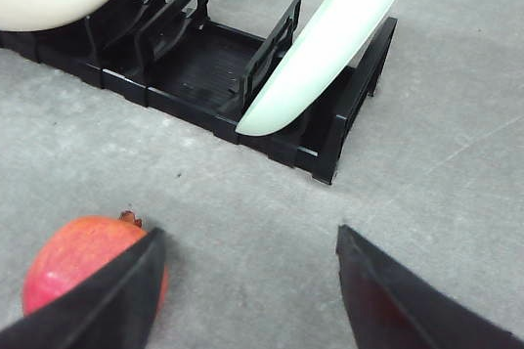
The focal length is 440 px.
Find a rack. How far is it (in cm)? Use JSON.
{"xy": [195, 58], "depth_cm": 42.3}
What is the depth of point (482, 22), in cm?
46.9
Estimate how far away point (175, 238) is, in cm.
31.8
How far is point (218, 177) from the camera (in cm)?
34.9
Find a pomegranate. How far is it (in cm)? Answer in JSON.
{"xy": [85, 258], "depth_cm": 23.4}
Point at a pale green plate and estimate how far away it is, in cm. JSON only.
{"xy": [341, 29], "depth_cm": 22.8}
